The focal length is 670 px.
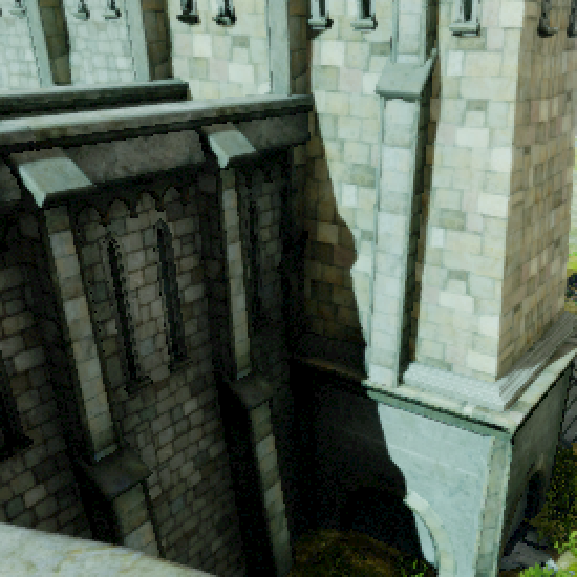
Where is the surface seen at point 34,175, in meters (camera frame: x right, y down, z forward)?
(-3.00, -1.27, 9.05)

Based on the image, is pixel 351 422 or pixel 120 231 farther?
pixel 351 422

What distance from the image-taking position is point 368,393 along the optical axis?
13.8 meters

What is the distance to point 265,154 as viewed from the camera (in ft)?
43.2

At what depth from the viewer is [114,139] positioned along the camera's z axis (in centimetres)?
1023

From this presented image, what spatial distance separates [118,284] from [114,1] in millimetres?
7977

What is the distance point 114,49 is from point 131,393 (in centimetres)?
865

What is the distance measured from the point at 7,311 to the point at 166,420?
367cm

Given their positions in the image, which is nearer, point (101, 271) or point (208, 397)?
point (101, 271)

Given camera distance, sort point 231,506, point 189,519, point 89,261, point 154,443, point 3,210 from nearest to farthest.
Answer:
1. point 3,210
2. point 89,261
3. point 154,443
4. point 189,519
5. point 231,506

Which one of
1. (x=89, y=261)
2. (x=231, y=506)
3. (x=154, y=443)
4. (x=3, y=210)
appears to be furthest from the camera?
(x=231, y=506)

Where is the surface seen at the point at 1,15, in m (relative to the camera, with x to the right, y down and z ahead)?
(-6.68, -6.30, 18.66)

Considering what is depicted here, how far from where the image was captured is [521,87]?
11255mm

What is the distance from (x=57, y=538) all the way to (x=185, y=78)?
568 inches

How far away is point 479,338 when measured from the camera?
40.5 ft

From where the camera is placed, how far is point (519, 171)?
1172cm

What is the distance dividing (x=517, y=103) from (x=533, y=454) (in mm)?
7778

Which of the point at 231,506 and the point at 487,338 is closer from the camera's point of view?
the point at 487,338

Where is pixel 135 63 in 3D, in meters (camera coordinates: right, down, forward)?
(-3.02, -4.49, 15.56)

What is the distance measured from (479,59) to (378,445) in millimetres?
7847

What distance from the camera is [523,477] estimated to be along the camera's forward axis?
14181mm

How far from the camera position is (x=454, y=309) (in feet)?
41.2

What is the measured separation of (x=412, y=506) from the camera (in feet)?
46.6
